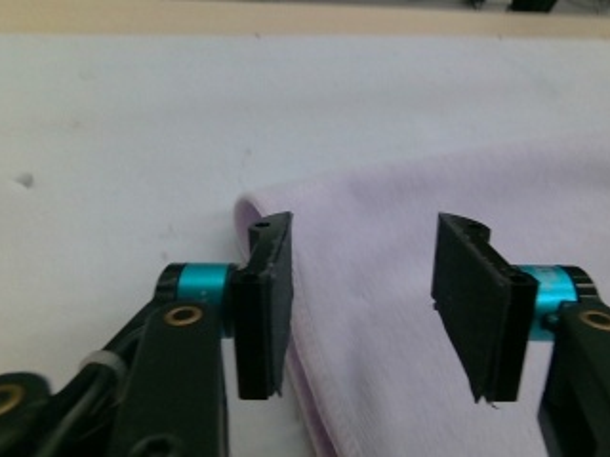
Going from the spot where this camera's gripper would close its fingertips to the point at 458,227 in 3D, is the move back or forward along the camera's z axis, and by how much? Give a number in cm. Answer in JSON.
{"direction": "back", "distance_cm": 1.9}

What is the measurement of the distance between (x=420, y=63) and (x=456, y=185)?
10.7 centimetres

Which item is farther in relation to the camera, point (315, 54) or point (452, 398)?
point (315, 54)

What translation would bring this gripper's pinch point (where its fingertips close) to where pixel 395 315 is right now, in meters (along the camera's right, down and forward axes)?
(0.019, 0.025, 0.042)

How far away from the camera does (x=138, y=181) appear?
16.5 centimetres

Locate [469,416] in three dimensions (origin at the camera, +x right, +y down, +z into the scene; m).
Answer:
(0.056, 0.064, 0.138)

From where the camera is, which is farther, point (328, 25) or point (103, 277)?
point (328, 25)

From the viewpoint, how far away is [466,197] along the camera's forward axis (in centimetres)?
20.1

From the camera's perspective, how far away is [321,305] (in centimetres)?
15.0

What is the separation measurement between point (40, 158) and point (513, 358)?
0.172m

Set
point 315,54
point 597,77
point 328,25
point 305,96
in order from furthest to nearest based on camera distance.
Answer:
point 597,77, point 328,25, point 315,54, point 305,96

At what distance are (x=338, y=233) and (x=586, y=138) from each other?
201mm

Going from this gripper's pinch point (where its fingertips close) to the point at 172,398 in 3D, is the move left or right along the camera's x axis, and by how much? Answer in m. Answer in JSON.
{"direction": "left", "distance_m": 0.032}

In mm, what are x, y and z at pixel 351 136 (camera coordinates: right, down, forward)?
(24, -47, 209)

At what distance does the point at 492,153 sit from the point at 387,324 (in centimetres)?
13.2

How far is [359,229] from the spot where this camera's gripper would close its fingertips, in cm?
6.3

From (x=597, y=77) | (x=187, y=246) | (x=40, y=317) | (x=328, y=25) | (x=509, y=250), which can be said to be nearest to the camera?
(x=40, y=317)

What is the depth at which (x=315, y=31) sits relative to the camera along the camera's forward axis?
28.3 centimetres

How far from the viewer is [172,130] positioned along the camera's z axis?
0.185 metres

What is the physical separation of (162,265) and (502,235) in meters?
0.150

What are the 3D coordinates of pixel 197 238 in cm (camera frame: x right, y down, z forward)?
(-4.0, 0.4, 15.6)

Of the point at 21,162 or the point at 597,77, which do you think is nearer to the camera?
the point at 21,162

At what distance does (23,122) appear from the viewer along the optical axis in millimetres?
170

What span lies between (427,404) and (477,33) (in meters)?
0.335

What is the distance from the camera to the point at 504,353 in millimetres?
72

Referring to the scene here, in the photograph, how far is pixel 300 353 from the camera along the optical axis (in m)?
0.136

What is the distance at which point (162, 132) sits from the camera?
7.21 inches
